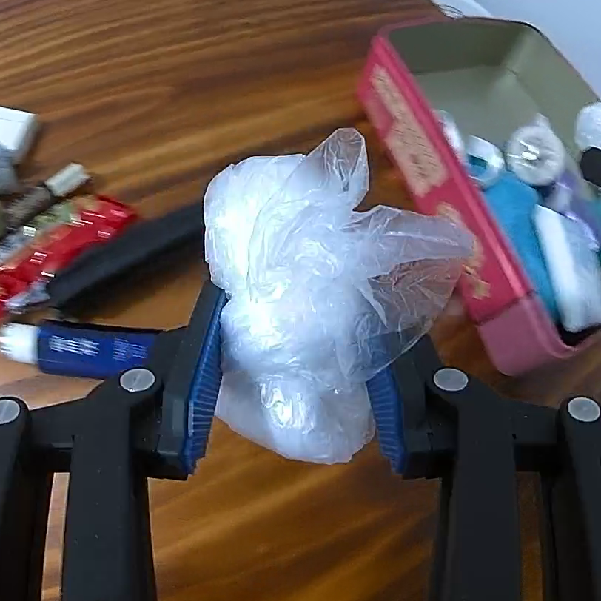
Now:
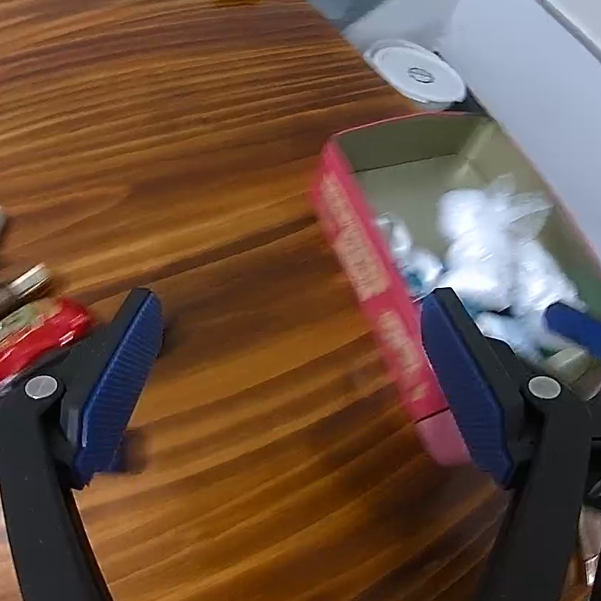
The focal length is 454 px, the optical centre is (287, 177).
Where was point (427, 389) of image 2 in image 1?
[490, 287]
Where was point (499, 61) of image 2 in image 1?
[529, 1]
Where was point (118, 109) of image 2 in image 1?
[157, 17]
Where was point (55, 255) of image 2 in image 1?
[93, 156]
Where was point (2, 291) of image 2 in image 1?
[35, 192]
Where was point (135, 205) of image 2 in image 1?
[178, 104]
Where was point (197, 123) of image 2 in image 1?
[240, 28]
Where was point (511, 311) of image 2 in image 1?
[570, 207]
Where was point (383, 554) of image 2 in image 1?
hidden
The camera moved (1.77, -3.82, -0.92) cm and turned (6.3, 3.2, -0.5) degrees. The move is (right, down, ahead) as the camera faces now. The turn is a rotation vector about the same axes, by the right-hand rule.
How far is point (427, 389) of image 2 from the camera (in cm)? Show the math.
Match in image 1: (490, 287)
Lens distortion: too large to triangulate
Depth by eye ≈ 23.5 cm
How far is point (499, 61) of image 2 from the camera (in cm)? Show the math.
Match in image 1: (529, 1)
Lens distortion: too large to triangulate
Depth by eye ≈ 127.4 cm
